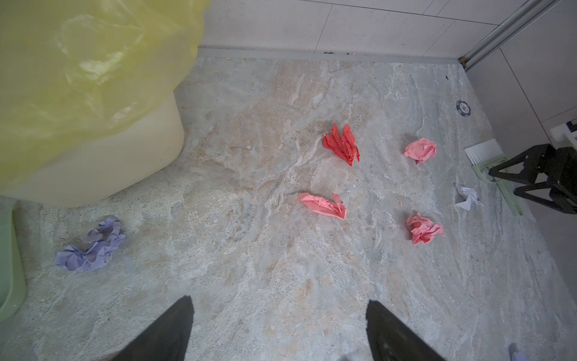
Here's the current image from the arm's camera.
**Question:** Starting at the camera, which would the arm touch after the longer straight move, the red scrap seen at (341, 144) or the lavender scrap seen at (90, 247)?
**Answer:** the red scrap

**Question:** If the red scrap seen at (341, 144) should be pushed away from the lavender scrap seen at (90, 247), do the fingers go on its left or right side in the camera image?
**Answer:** left

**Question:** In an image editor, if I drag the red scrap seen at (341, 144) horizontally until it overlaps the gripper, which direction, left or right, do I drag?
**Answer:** left

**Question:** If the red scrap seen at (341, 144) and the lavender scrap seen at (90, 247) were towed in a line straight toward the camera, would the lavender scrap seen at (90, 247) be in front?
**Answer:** yes

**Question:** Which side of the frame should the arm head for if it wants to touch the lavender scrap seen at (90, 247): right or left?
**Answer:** left

